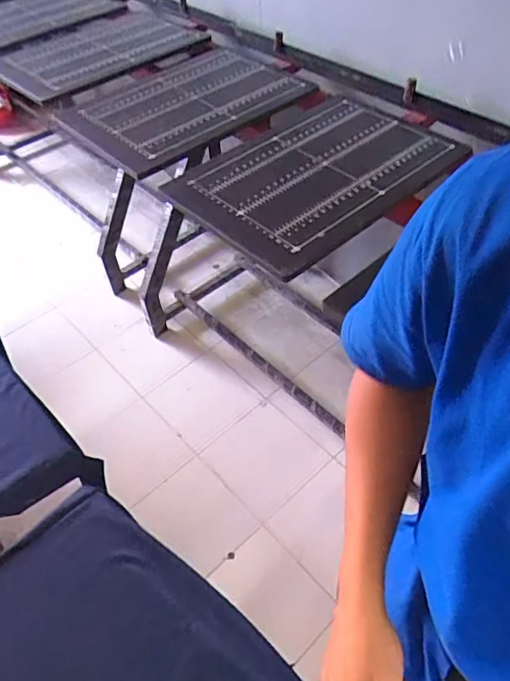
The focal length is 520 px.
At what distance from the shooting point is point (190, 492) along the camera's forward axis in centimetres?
161.3

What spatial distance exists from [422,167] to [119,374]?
1.460m

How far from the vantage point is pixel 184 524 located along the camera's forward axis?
1.537 meters

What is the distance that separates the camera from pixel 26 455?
732 mm

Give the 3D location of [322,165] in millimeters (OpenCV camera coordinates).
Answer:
(152, -393, 1164)

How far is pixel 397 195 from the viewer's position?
3.585ft

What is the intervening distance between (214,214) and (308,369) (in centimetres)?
99.9

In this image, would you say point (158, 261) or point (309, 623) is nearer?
point (309, 623)

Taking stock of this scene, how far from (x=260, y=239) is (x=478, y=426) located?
0.742 meters

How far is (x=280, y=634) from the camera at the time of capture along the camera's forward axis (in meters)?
1.340

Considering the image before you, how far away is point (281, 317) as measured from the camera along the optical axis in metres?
2.135

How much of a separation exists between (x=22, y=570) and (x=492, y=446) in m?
0.565

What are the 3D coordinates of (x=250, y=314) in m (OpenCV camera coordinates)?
(-0.020, -0.107, 2.117)

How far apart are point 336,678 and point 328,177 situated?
94.7 centimetres

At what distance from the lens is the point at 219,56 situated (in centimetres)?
158.4

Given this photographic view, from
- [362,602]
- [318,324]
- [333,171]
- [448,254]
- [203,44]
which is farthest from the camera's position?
[318,324]

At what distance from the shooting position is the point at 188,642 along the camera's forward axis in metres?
0.555

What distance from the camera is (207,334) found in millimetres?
2094

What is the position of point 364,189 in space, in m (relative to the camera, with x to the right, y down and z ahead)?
(0.233, -0.323, 1.104)

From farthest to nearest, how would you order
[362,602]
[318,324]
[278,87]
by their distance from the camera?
[318,324] → [278,87] → [362,602]

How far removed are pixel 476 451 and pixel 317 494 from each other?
1350 mm

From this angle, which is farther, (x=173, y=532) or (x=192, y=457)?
(x=192, y=457)

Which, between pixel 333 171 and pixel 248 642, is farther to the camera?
pixel 333 171
